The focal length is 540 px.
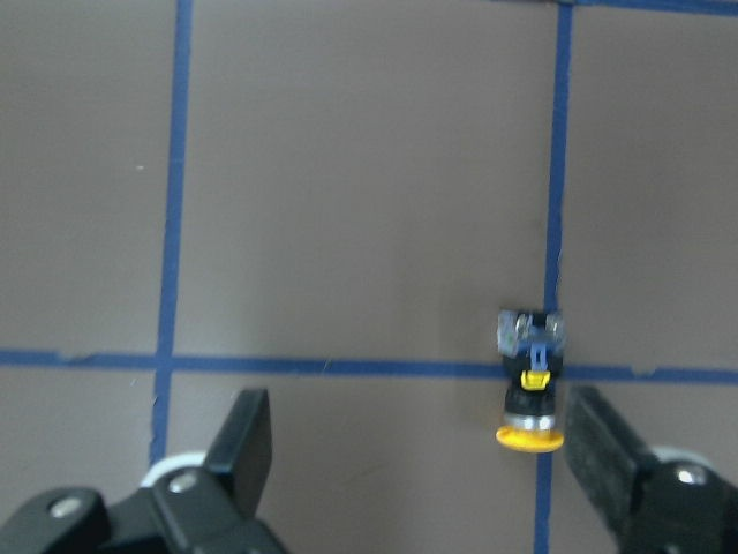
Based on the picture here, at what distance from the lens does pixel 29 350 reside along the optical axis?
1.070ft

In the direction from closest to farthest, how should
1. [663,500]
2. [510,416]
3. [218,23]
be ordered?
[663,500] → [510,416] → [218,23]

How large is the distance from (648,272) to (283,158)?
0.795ft

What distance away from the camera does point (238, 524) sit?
0.269ft

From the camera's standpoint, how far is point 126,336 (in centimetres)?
32.9

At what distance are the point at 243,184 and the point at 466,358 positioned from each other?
176 mm

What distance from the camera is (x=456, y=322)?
0.34 m

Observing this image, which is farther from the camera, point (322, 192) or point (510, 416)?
point (322, 192)

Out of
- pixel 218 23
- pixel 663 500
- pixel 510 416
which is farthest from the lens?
pixel 218 23

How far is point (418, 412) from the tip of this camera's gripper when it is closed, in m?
0.18

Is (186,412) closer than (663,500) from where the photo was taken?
No

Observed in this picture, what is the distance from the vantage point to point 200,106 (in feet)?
1.10

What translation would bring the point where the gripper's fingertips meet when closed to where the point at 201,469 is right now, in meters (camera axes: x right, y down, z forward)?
(-0.047, 0.001, -0.050)

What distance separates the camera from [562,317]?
1.119 feet

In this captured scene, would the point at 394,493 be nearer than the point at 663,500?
No

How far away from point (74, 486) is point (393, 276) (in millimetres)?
231

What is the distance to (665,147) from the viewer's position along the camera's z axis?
34.6 cm

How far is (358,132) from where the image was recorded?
0.34m

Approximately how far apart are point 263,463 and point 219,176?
22.8cm

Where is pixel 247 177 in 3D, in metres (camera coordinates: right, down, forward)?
(-0.081, -0.061, 0.334)

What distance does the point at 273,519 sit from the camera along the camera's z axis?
32.9cm

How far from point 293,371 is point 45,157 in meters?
0.20

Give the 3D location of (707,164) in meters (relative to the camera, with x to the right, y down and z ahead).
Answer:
(0.213, -0.071, 0.347)

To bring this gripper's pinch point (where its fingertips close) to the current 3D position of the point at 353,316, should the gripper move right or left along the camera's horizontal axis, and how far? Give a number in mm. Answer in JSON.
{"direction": "left", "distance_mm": 27}

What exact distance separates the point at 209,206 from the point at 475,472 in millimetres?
234

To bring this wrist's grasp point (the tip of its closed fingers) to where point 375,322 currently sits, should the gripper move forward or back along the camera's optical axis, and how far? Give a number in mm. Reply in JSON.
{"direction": "forward", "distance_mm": 176}

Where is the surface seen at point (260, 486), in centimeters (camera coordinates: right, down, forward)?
(-3.1, 5.5, 14.1)
